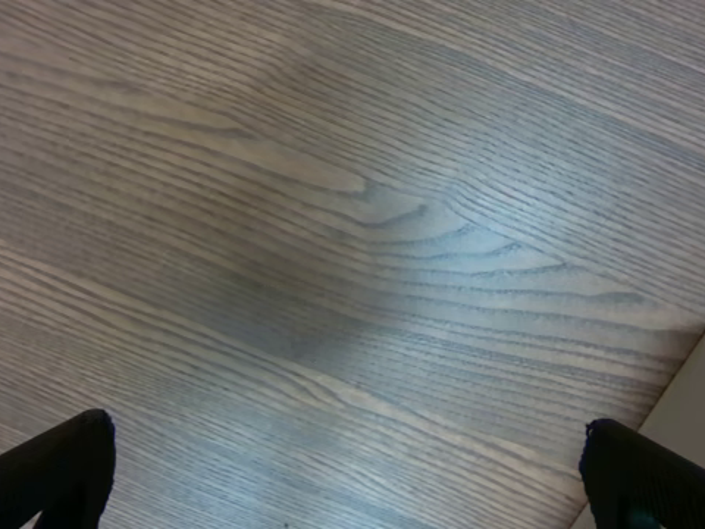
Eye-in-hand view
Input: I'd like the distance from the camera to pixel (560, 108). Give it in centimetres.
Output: 28.4 cm
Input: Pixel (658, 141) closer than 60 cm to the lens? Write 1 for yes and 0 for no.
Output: 1
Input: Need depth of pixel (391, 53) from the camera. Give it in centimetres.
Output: 28.1 cm
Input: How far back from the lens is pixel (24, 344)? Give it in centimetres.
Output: 30.4 cm
